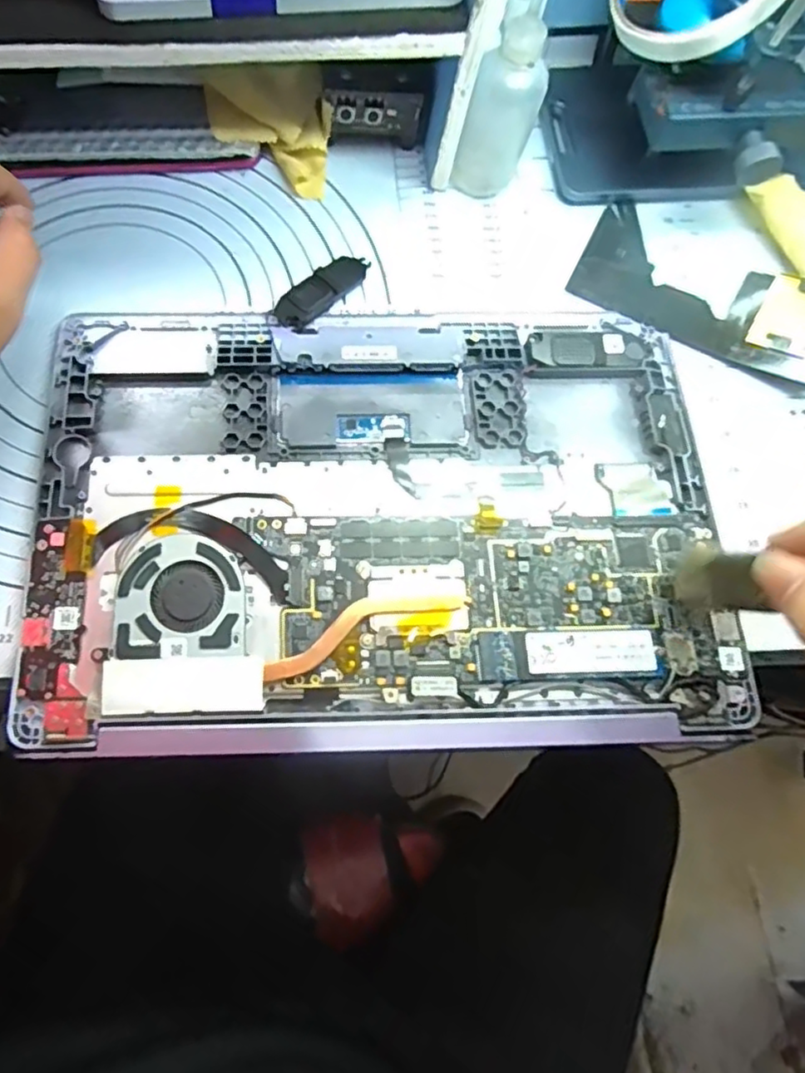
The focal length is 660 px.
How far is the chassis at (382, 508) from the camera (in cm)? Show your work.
Edge pixels: (20, 626), (743, 631)
Real span ≈ 35.1 cm
Span in the image = √((743 − 20)² + (631 − 626)²) = 723 px
Depth = focal length × real span / span in the image = 660 × 35.1 / 723 = 32.0 cm
